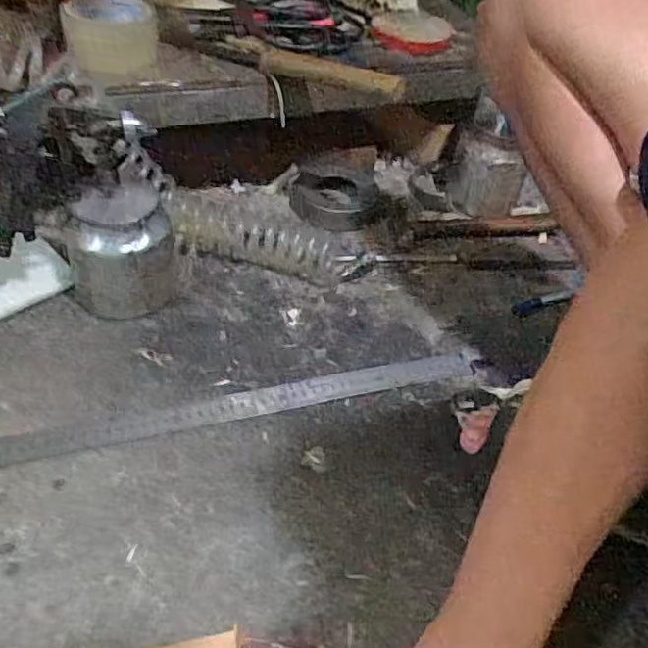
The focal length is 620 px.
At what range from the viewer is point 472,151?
824 mm

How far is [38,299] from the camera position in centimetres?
64.9

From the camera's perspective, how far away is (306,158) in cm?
84.3

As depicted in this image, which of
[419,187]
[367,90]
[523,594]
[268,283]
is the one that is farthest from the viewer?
[419,187]

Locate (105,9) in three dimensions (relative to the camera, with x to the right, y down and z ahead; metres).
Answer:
(-0.234, -0.337, 0.659)

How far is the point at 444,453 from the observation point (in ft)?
1.867

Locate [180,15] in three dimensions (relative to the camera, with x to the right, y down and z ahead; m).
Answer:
(-0.168, -0.363, 0.722)

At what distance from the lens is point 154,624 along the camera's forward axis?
451mm

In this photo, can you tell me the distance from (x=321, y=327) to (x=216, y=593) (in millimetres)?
291

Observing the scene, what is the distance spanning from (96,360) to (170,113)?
10.94 inches

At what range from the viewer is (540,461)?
306mm

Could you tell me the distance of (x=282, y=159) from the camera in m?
0.838

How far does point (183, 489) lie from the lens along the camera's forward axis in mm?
524

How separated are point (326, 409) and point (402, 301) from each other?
18.3 centimetres

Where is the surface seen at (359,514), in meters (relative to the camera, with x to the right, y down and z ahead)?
(0.030, 0.159, 0.527)

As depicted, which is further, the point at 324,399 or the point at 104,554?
the point at 324,399

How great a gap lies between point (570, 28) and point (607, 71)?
1.68 inches

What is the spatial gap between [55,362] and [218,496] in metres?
0.217

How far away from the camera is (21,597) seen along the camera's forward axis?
17.92 inches

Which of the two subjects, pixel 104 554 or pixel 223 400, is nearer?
pixel 104 554

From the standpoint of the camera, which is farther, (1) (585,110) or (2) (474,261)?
(2) (474,261)

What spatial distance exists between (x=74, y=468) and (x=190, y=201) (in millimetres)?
331

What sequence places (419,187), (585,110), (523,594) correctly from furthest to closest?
(419,187), (585,110), (523,594)
